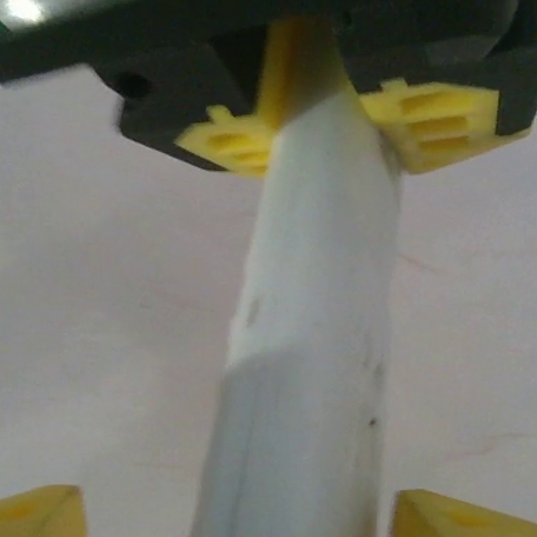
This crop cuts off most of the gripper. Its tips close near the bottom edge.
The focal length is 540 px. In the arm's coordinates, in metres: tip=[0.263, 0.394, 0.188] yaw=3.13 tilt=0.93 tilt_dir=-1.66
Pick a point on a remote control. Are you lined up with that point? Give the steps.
Remote control: at (24, 39)
Spot straight below the gripper: (238, 514)
Offset right in the picture ≈ -0.035 m
Offset up in the picture ≈ 0.052 m
Picture right, in the arm's axes = (cos(yaw), sin(yaw)) = (cos(3.13), sin(3.13)) = (-1.000, 0.012)
Picture up, in the arm's axes = (-sin(yaw), cos(yaw)) = (-0.012, -1.000)
Move = offset right × picture right + offset up × picture up = -0.035 × (-1.000, 0.012) + 0.052 × (-0.012, -1.000) = (0.034, -0.052) m
Goal = tip + move = (0.263, 0.394) + (0.034, -0.052) = (0.297, 0.342) m
Length of the move = √(0.034² + (-0.052)²) = 0.062 m
Lined up (within 0.02 m)? 0.062 ≥ 0.02, so no
